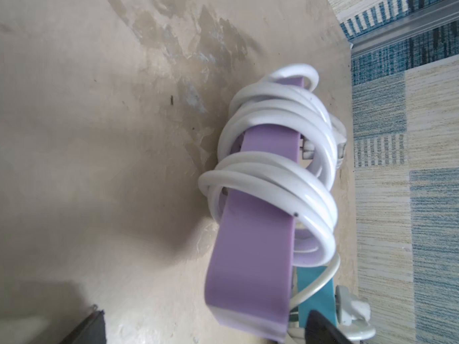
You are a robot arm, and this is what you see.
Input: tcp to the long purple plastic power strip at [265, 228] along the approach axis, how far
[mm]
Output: 18 mm
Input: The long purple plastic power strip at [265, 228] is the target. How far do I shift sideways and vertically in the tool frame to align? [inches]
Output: Right by 1.0 in / up by 1.2 in
